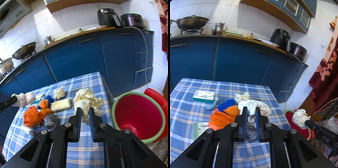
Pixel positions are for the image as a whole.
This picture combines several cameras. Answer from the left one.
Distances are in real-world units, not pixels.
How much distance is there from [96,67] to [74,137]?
0.673 metres

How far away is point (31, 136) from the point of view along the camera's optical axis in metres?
0.203

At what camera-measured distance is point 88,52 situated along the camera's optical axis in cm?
61.1

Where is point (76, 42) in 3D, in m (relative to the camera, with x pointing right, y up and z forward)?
(-0.058, 0.322, 0.554)

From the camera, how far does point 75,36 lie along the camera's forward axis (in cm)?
51.5

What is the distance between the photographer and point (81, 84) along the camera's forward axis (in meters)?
0.397

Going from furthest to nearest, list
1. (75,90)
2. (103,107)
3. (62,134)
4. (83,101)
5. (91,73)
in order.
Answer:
(91,73) → (75,90) → (103,107) → (83,101) → (62,134)

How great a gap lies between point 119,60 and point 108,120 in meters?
0.659

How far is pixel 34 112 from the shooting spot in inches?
9.61

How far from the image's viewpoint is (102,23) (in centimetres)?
69.0

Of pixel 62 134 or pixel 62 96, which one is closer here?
pixel 62 134

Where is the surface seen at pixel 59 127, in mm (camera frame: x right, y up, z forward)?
(-25, -44, 69)

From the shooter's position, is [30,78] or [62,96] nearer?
[62,96]

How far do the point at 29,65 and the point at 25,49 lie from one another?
24.6cm

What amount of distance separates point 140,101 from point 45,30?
126.7 centimetres

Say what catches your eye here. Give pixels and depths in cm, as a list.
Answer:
- red bin [138,116]: 34.5 cm

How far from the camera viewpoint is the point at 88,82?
39.2cm

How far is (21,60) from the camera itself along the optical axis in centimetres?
73.2
